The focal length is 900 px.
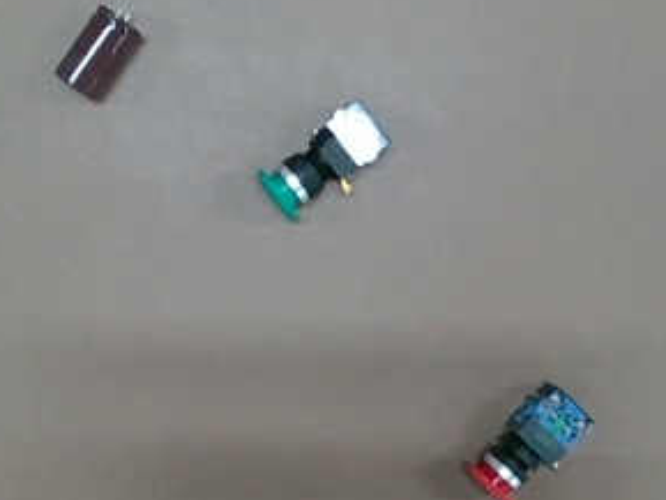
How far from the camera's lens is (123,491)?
573mm

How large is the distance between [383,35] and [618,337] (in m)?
0.24

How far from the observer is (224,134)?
22.08 inches

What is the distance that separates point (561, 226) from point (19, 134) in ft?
1.14

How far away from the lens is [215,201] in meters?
0.56

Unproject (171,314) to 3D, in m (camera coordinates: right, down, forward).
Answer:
(-0.104, 0.041, 0.567)

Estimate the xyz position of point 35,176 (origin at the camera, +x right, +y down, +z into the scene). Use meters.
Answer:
(-0.188, -0.047, 0.557)

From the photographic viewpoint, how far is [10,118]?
0.55 metres

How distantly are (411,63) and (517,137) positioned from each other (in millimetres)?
81

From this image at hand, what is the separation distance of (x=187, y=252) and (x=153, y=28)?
0.462 feet

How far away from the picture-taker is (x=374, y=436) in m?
0.58

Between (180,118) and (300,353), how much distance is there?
6.59 inches

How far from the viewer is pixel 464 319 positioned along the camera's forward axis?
1.890 ft

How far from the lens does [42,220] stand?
0.56 meters

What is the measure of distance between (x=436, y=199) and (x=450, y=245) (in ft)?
0.10

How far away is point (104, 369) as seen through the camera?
56.7 cm

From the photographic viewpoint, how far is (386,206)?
22.40 inches

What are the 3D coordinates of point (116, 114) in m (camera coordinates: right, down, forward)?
(-0.136, -0.085, 0.557)
